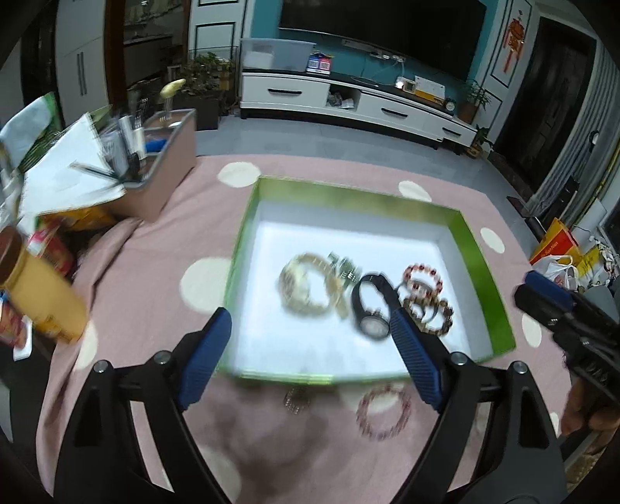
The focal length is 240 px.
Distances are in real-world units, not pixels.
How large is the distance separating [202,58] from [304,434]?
1.958 m

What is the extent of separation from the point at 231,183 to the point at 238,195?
0.107 feet

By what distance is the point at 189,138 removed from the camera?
32.2cm

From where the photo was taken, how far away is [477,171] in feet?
5.931

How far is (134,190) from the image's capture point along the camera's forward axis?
9.08 inches

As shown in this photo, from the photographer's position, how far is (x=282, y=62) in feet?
4.088

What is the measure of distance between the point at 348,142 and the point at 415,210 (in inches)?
55.46

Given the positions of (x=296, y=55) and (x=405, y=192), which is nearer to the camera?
(x=405, y=192)

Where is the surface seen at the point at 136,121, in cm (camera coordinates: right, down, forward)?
(-24.0, -17.1, 23.0)

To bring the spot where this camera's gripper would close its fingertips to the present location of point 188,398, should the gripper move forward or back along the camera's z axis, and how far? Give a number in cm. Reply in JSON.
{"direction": "back", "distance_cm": 7.1}

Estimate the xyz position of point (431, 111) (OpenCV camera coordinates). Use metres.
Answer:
(0.981, -1.079, 1.513)

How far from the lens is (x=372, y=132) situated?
172.9cm

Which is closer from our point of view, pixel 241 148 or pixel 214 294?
pixel 214 294

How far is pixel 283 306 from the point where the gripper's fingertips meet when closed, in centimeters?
11.5

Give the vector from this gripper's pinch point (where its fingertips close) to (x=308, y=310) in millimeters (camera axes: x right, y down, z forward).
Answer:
(-1, 27, 93)

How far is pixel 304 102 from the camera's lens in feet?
4.806

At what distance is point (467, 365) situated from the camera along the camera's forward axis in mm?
61

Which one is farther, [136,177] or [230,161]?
[230,161]

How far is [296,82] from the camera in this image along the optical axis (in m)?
1.339

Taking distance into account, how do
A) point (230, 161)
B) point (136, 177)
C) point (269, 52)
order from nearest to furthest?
point (136, 177), point (230, 161), point (269, 52)

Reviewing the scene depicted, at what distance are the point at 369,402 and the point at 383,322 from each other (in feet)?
0.264

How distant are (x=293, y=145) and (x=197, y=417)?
1443 mm

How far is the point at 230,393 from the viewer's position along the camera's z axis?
17.4 centimetres

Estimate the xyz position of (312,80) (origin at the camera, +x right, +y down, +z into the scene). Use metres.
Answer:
(0.020, -1.120, 1.332)

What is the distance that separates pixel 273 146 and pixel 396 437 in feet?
4.699

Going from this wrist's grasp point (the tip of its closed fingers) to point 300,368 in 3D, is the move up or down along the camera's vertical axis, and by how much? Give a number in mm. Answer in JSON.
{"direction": "down", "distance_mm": 78}

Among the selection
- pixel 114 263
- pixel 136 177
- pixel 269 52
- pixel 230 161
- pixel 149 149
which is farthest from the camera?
pixel 269 52
